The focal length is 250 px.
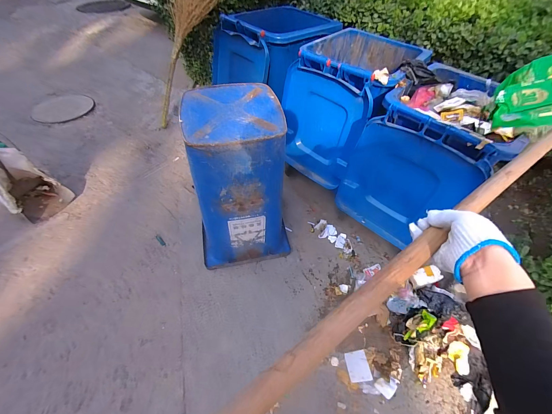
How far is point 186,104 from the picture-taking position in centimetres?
110.7

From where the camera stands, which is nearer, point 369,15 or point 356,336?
point 356,336

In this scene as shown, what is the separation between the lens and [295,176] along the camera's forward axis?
211.1cm

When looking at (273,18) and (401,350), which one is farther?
(273,18)

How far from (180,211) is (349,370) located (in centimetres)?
152.9

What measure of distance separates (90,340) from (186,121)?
1299 mm

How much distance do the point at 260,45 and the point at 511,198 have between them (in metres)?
2.230

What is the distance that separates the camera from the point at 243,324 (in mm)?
1451

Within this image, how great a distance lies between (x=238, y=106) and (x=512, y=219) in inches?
88.92

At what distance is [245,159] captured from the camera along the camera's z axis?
1.032 m

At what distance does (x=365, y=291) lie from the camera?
336 mm

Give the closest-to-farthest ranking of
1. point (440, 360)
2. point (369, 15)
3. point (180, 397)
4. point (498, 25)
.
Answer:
point (180, 397) → point (440, 360) → point (498, 25) → point (369, 15)

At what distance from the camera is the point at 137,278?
1604 millimetres

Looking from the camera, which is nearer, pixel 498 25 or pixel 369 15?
pixel 498 25

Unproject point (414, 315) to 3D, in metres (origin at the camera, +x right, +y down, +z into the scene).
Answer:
(0.788, 0.621, 1.421)

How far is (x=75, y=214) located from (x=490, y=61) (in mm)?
3058

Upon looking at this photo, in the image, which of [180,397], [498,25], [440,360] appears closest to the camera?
[180,397]

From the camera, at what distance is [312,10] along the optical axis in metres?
1.962

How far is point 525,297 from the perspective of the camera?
28.7cm

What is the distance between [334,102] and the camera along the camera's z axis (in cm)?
136.9

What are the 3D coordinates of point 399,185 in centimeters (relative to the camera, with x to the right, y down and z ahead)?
(62.6, -10.8, 126.6)

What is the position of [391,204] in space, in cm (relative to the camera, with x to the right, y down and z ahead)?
(62.5, -1.2, 135.1)

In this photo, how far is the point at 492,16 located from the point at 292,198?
168.3cm
